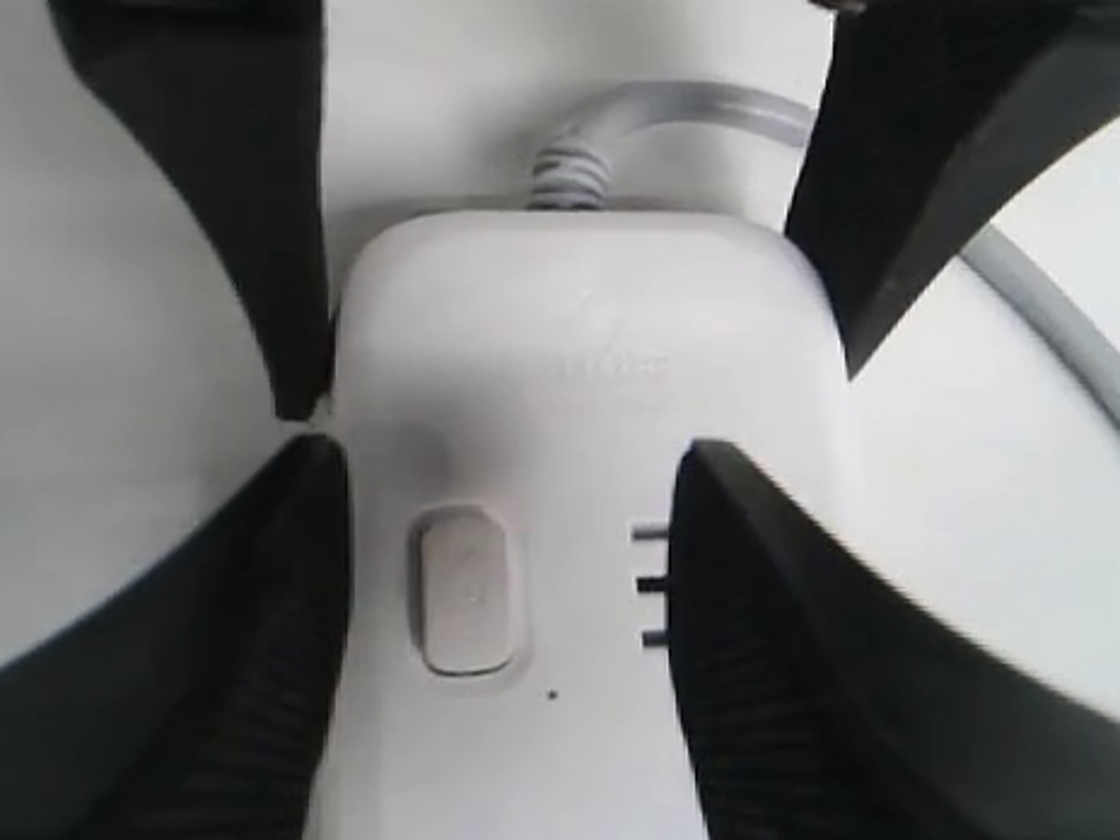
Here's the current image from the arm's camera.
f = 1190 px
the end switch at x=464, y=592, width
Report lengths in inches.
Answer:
Around 0.5 inches across.
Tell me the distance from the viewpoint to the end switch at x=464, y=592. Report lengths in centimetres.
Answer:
The camera is 14.3 centimetres from the end switch at x=464, y=592.
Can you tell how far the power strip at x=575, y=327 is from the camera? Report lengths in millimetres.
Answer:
Close to 157 millimetres.
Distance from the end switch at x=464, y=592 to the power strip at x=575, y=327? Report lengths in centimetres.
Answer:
About 3.7 centimetres.
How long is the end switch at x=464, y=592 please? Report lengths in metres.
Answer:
I'd put the end switch at x=464, y=592 at 0.019 metres.
